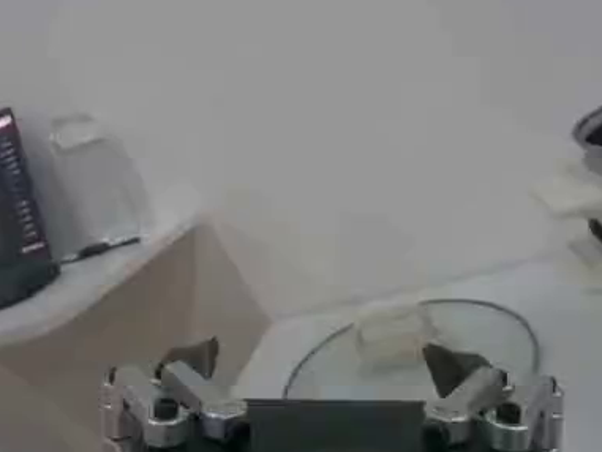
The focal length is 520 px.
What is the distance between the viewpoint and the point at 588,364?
0.490 m

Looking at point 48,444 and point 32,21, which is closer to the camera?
point 32,21

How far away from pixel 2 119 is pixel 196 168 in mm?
332

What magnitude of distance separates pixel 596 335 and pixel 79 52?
790 millimetres

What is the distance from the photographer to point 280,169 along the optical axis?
77.8 centimetres

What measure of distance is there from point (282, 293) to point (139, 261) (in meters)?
0.262

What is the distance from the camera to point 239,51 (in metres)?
0.736

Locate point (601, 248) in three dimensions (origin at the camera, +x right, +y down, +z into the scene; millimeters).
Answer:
(214, 16, 372)

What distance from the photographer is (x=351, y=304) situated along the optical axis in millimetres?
814

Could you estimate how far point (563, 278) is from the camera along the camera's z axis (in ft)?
2.124

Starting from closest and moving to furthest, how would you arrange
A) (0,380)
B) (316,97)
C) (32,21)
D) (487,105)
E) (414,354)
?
(414,354) → (487,105) → (316,97) → (32,21) → (0,380)

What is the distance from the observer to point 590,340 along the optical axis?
521 millimetres

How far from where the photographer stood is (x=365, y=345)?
60.6 cm

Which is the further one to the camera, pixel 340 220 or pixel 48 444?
pixel 48 444

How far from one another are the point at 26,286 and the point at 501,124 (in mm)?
639

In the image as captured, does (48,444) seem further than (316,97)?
Yes

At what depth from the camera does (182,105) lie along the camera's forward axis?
782 mm

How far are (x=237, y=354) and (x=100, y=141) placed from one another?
419 mm

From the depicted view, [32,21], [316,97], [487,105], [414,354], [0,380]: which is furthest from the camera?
[0,380]

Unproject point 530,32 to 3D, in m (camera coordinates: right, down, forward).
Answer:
(0.281, -0.237, 0.635)

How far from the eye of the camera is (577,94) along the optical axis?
645 mm

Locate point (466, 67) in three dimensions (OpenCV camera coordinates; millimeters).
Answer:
(213, -204, 667)

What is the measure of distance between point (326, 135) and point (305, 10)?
0.556 ft
